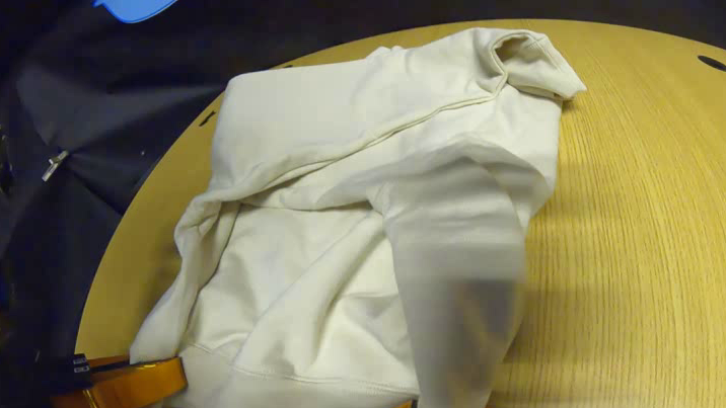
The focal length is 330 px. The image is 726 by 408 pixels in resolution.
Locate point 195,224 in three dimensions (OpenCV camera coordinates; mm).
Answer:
(-150, 12, 262)

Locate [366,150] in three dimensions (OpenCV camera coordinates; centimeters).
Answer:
(0.2, -5.1, 27.1)

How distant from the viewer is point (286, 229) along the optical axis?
25.6 cm

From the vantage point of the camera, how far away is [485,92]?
0.27 meters

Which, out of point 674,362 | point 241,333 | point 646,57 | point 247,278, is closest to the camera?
point 674,362

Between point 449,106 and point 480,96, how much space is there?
30 mm

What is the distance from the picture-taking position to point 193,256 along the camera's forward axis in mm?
254

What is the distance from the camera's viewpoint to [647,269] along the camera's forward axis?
12.7cm

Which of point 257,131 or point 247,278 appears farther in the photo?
point 257,131

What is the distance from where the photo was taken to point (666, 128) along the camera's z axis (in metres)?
0.19

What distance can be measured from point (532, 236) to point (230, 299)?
229 millimetres

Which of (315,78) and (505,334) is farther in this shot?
(315,78)

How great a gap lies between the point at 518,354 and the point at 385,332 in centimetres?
7.1

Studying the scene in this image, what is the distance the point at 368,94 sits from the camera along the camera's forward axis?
336mm

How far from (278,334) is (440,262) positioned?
10.0 cm

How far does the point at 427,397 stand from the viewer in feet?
0.36

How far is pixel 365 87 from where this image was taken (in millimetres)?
346

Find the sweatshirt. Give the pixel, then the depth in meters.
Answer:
[309,278], 0.181 meters
